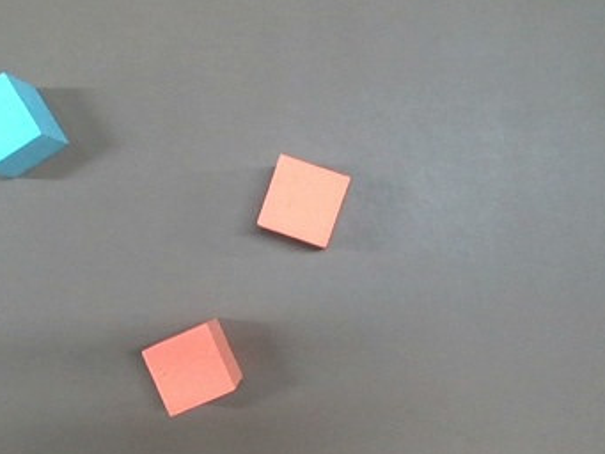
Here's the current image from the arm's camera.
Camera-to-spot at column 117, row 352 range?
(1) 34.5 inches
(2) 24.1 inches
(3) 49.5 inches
2
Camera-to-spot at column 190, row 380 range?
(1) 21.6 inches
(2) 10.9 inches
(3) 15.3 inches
1
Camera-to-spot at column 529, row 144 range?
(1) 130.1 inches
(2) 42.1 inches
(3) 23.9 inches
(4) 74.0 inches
3
